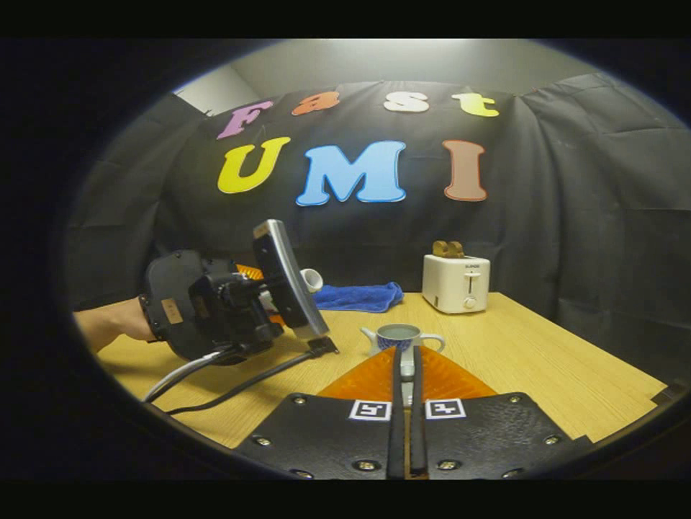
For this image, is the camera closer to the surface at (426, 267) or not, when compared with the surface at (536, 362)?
no
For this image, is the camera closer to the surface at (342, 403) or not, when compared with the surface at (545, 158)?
yes
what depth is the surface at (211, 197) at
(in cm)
It's roughly 89.7 cm from the lens.
